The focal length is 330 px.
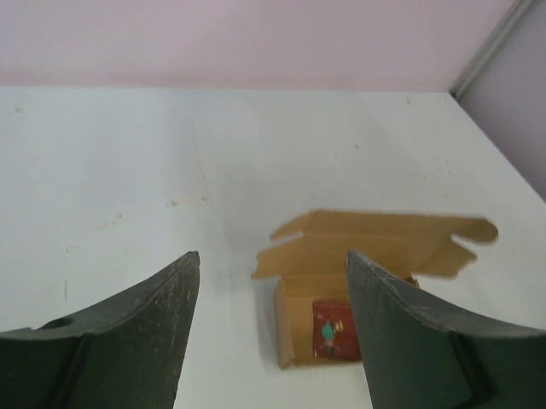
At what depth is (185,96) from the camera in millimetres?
631

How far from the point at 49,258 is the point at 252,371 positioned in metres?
0.277

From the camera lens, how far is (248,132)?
1.989 ft

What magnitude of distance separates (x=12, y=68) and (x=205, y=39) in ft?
1.056

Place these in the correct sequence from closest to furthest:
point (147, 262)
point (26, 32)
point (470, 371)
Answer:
point (470, 371) → point (147, 262) → point (26, 32)

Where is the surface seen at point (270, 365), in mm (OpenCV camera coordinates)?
(-8, 177, 381)

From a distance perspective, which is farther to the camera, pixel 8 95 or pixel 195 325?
pixel 8 95

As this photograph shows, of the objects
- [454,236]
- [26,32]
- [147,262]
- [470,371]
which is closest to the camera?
[470,371]

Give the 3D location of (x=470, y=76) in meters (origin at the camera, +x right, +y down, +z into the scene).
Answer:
(0.503, -0.352, 0.856)

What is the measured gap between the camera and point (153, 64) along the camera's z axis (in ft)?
1.997

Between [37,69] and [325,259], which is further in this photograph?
[37,69]

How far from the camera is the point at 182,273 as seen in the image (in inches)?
4.91

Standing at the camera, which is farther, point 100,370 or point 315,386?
point 315,386

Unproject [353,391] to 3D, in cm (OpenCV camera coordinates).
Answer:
(8.9, 20.8, 38.3)

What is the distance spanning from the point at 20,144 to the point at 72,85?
6.53 inches

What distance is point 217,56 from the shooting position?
0.632 m

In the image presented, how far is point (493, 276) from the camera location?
53.0 centimetres

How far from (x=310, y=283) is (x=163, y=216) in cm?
22.2

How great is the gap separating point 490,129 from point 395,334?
0.933 metres

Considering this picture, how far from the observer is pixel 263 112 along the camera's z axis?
65.1cm

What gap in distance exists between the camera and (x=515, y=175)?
0.705 m

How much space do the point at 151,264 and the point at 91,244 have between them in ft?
0.263

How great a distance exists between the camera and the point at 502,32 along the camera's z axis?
767 mm
